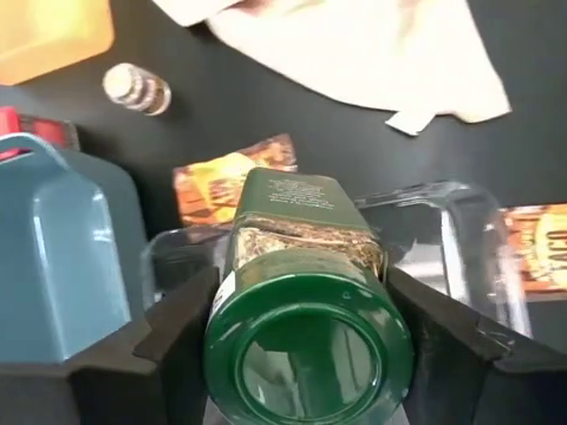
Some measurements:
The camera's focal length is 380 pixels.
does pixel (45, 124) exceed 86 centimetres in distance from the camera
True or false?
=> False.
Camera distance of pixel (519, 115) in cm? A rough figure will do.
=> Its depth is about 32 centimetres.
Is distance camera to pixel (415, 308) smaller than 20 centimetres? True or false?
=> True.
Which one's further back, pixel (475, 207) or pixel (436, 309)?
=> It's pixel (475, 207).
Camera-to-pixel (33, 208) range in cm? A rough figure will do.
=> About 43 centimetres.
